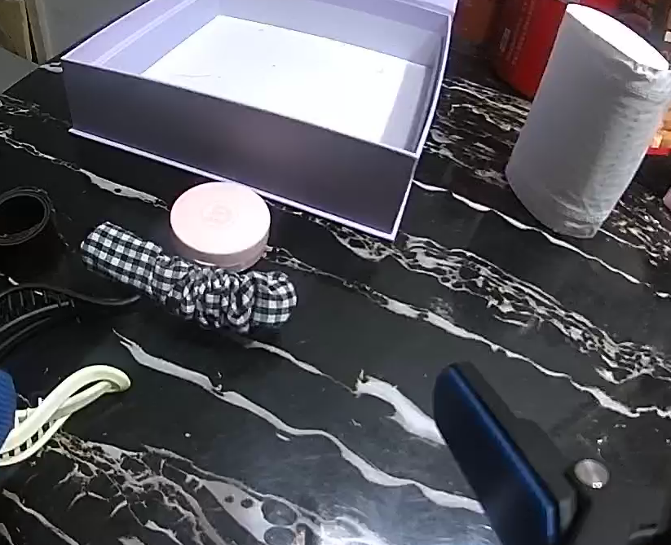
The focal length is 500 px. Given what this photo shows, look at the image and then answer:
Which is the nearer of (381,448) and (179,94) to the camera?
(381,448)

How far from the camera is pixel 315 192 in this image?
0.275 meters

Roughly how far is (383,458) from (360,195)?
135 millimetres

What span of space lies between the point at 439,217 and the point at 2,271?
0.823 ft

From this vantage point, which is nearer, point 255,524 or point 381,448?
point 255,524

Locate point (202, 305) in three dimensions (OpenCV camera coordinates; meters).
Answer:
(-0.054, 0.014, 0.201)

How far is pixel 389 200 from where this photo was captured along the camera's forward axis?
10.33 inches

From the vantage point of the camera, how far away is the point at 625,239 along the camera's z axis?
32.4cm

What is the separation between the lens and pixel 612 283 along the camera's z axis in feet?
0.965

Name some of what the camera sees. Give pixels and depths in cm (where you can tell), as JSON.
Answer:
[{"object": "desk", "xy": [310, 439], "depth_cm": 20.3}, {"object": "red canister", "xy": [558, 15]}]

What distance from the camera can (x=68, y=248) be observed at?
238mm

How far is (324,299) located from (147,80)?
15.3cm

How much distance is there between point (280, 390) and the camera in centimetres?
21.5

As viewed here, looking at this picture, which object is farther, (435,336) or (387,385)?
(435,336)

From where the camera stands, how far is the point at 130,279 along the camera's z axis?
20.1cm

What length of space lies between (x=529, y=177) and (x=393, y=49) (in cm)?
18.5

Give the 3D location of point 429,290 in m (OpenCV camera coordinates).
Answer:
(0.050, 0.010, 0.265)

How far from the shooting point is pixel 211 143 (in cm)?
27.0
